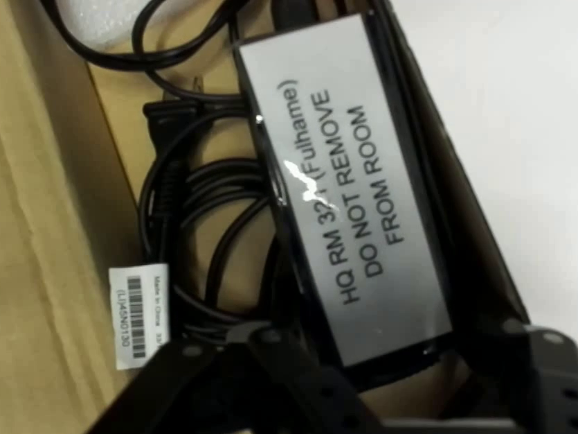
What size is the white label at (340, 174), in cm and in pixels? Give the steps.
Real span ≈ 9.7 cm
Edges: (298, 31), (392, 351)
Apparent span = √((392 - 298)² + (351 - 31)²) = 334 px
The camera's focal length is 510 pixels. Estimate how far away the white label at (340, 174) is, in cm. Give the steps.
Depth = focal length × real span / apparent span = 510 × 9.7 / 334 = 14.8 cm
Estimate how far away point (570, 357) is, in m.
0.12
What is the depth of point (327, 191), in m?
0.15
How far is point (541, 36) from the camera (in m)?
0.19
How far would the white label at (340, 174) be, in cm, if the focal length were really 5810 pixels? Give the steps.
Depth = focal length × real span / apparent span = 5810 × 9.7 / 334 = 168.7 cm
